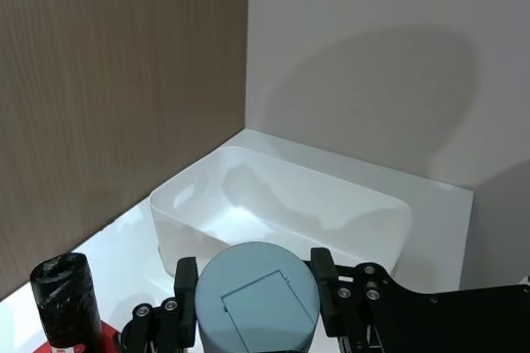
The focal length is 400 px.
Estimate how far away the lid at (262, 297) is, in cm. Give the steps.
True size ≈ 5.1 cm
Opposite edges: (196, 305), (319, 292)
Size in pixels = sqrt((319 - 196)^2 + (305 - 292)^2) = 124 px
Distance from the camera = focal length * true size / size in pixels = 400 * 5.1 / 124 = 16.5 cm
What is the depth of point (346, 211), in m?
0.566
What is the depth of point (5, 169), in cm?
47.2
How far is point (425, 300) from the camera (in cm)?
20.1
